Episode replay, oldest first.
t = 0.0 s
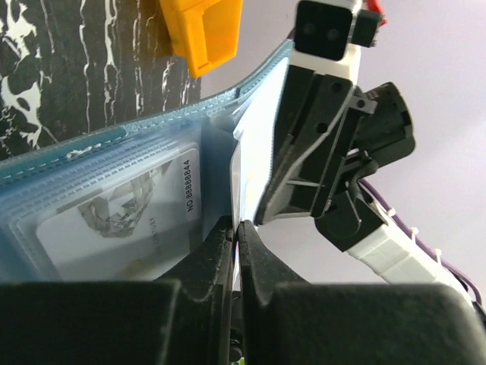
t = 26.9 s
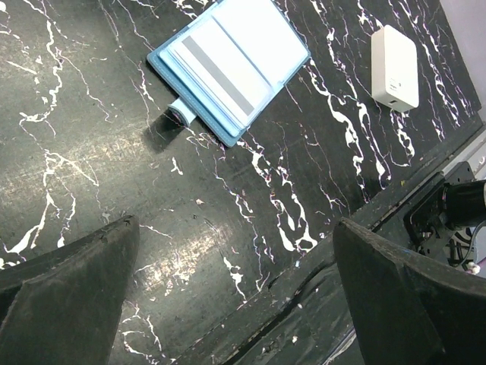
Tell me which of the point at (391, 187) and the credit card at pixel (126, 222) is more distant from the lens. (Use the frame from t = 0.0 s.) the point at (391, 187)
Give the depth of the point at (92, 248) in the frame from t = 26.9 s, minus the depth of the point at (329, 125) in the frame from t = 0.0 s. -0.117m
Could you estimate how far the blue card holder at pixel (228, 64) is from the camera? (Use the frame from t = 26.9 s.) roughly 0.301m
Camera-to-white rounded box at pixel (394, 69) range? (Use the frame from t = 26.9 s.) roughly 0.433m
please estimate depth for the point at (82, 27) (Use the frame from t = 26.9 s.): roughly 0.251m
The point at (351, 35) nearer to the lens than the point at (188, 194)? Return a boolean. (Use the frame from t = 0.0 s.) false
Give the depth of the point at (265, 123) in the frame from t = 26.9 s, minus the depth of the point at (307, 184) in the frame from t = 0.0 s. 0.104m
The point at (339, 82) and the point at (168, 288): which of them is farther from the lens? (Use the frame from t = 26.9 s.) the point at (339, 82)
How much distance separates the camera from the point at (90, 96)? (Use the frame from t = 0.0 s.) roughly 0.227m
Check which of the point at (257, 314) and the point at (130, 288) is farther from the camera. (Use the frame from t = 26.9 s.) the point at (257, 314)
